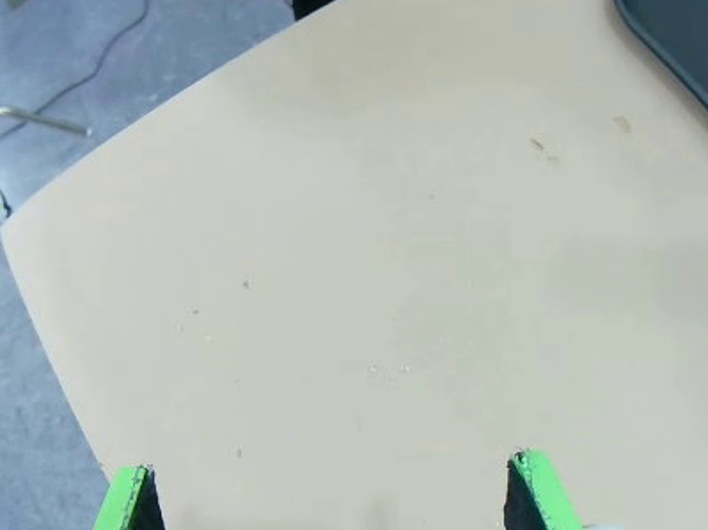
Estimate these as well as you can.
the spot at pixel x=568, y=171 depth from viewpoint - 365 millimetres.
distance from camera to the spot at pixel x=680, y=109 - 368 millimetres.
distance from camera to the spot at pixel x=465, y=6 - 412 millimetres.
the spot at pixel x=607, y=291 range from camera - 340 millimetres.
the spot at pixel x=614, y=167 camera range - 362 millimetres.
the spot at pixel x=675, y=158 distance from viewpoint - 359 millimetres.
